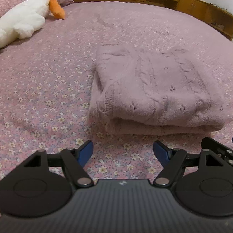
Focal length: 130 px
[request] In terms of depth, which comes first from the camera: the folded pink knitted sweater located at 149,84 or the bed located at 31,100?
[reply] folded pink knitted sweater
[request] what's the gap in depth from point 113,80 to point 220,75
Report lengths in centimetres. Round it. Digits only.
[reply] 16
[request] Let me check the distance from the bed located at 31,100 to point 220,75. Report lengths in centimetres. Round it. Digits only.
[reply] 49
[request] I want to know how far point 127,74 is from the folded pink knitted sweater located at 149,84. Report lengths in centimetres. Round it. Digits only.
[reply] 3
[request] What's the camera depth reading for point 127,74? Report lengths in centimetres. Round it. Digits only.
[reply] 17
[request] Distance of point 230,61 from the lens? Report lengths in centimetres. Round it. Digits only.
[reply] 40
[request] How much depth separates point 215,168 from point 76,15? Report lengths in centimetres. Round it. Digits only.
[reply] 56
[request] From this vantage point, how far off is point 56,25? Report lengths in centimetres. Round it. Digits only.
[reply] 49
